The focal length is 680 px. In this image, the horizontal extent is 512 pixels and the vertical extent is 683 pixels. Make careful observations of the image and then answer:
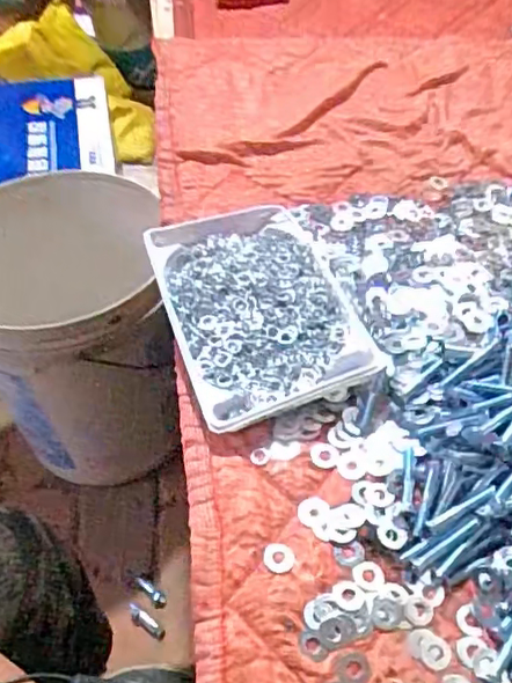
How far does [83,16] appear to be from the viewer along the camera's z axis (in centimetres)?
132.0

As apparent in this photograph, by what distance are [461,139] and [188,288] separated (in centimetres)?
37.3

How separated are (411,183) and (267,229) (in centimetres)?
17.9

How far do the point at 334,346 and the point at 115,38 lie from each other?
959 millimetres

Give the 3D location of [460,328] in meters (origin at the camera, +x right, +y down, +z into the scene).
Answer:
(0.172, -0.011, 0.565)

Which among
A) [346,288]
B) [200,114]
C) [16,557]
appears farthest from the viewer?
[200,114]

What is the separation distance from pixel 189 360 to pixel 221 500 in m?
0.126

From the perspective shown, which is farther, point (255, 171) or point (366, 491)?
point (255, 171)

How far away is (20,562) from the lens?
0.436 m

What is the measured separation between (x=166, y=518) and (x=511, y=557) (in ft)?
2.107

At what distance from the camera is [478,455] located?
0.487 metres

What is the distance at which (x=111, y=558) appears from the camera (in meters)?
1.012

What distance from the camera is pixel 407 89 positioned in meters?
0.804

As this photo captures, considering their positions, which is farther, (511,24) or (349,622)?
(511,24)

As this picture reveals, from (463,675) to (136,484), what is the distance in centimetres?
65.7

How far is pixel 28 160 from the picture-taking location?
3.351 feet

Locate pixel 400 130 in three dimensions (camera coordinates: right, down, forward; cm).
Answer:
(16.0, -23.3, 76.7)

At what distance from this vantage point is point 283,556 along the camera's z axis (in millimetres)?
475

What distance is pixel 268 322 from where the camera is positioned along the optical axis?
22.86 inches

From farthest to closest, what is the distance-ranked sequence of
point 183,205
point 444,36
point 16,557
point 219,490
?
point 444,36, point 183,205, point 219,490, point 16,557

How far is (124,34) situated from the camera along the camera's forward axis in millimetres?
1240

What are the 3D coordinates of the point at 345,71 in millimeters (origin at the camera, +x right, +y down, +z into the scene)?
(104, -309, 801)

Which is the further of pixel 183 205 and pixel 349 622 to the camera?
pixel 183 205
